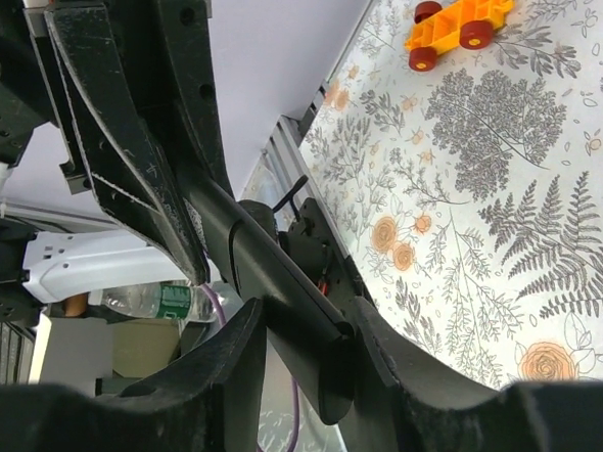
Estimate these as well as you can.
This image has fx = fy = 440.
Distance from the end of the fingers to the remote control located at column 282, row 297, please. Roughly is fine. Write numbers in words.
Sixteen millimetres
